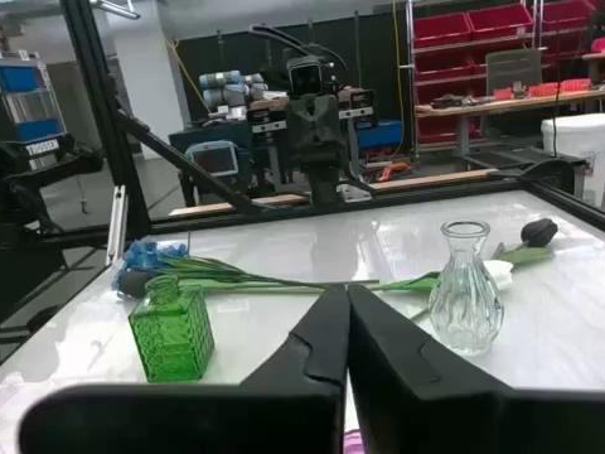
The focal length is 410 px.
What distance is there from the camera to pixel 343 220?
0.713 m

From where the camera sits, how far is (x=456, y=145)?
3.253m

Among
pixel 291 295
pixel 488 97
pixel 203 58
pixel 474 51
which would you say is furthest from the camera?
pixel 203 58

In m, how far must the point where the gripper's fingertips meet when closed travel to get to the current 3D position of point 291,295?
0.385

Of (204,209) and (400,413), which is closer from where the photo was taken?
(400,413)

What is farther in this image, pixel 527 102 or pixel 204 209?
pixel 527 102

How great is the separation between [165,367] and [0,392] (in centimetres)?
16.5

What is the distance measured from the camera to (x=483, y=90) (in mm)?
3983

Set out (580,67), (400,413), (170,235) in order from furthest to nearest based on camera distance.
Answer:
(580,67) > (170,235) > (400,413)

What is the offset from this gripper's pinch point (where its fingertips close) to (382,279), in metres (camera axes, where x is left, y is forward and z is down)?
(-0.084, 0.384, 0.045)

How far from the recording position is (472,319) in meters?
0.330

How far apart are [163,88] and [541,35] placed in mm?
4167

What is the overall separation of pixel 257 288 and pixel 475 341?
0.267m

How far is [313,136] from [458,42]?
4132 mm

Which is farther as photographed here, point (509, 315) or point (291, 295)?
point (291, 295)

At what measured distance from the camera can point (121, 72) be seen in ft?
16.111

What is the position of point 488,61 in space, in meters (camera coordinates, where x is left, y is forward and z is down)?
(-1.588, 3.427, -1.416)

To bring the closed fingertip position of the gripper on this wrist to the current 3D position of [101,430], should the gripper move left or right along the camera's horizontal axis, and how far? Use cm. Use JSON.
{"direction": "left", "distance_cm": 3.0}

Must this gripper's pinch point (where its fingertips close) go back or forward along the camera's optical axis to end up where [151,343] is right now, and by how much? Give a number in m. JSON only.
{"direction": "forward", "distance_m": 0.243}

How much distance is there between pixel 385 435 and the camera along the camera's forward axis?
0.071m

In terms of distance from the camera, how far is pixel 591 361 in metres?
0.316

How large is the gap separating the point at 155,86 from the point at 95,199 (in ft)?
5.166

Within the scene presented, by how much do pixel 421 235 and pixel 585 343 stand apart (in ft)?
0.947

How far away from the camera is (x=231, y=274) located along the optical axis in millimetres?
532

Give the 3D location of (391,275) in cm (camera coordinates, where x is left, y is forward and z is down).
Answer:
(-11.0, 50.0, 6.0)

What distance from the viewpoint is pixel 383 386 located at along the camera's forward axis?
0.071m

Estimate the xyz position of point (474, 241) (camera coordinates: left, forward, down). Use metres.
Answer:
(-0.136, 0.318, 0.011)
